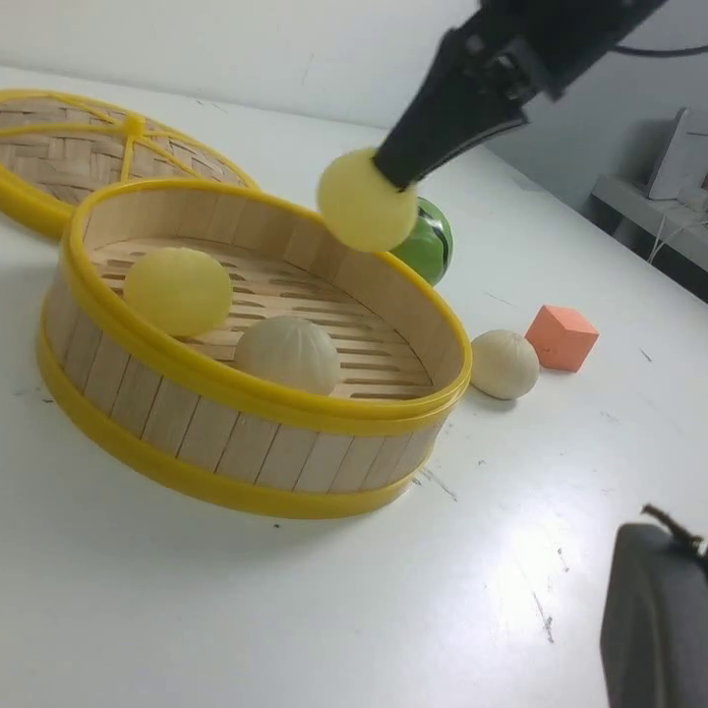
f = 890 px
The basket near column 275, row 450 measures 20.0 centimetres across.
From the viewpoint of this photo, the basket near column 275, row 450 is 39.6 centimetres away.
